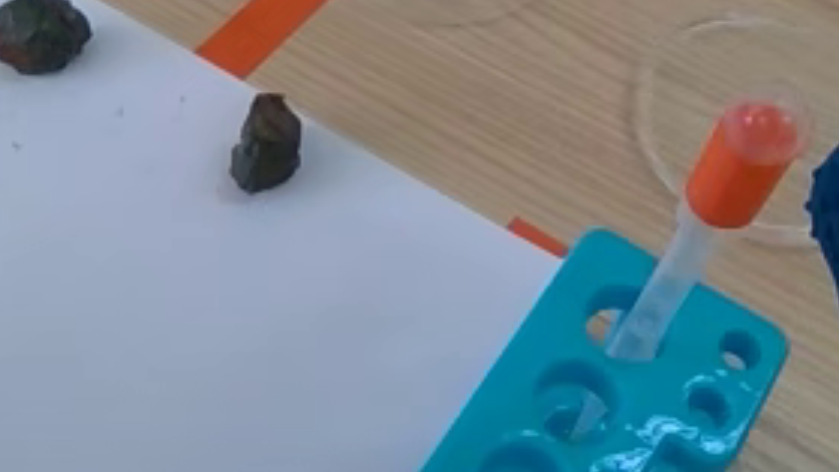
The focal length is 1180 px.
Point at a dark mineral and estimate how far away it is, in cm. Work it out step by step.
Location: (34, 34)
Endpoints: (6, 3), (68, 65)
Size in pixels = sqrt((68 - 6)**2 + (65 - 3)**2) = 88 px
True size ~ 2.5 cm
Depth = focal length * true size / size in pixels = 1180 * 2.5 / 88 = 33.5 cm
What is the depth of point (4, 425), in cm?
29.2
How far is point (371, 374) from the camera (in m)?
0.312
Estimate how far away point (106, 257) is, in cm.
32.6
